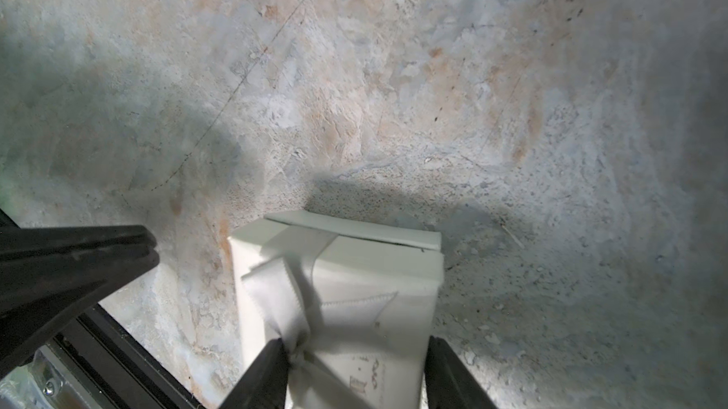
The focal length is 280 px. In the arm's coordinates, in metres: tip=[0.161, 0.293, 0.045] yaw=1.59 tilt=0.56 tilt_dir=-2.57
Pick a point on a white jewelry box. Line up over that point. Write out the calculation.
White jewelry box: pixel (359, 295)
Going straight down, the gripper lands at: (352, 355)
Error right in the image ≈ 0.004 m
Error up in the image ≈ 0.022 m
Image right, in the arm's axes = (cos(yaw), sin(yaw)) = (cos(1.59), sin(1.59)) = (-0.019, 1.000)
Image up, in the arm's axes = (-sin(yaw), cos(yaw)) = (-1.000, -0.019)
Move = error right * image right + error up * image up = 0.004 * (-0.019, 1.000) + 0.022 * (-1.000, -0.019) = (-0.022, 0.004) m
Goal = tip + move = (0.161, 0.293) + (-0.022, 0.004) = (0.139, 0.297) m
Distance to move = sqrt((-0.022)^2 + 0.004^2) = 0.022 m
Lined up before moving (within 0.02 m)? 0.022 >= 0.02, so no
